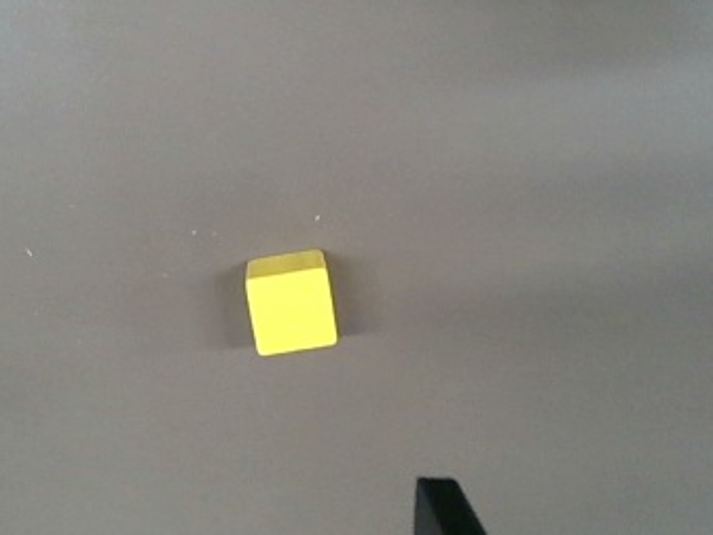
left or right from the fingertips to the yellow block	Right.
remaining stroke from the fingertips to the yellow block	32.1 centimeters.
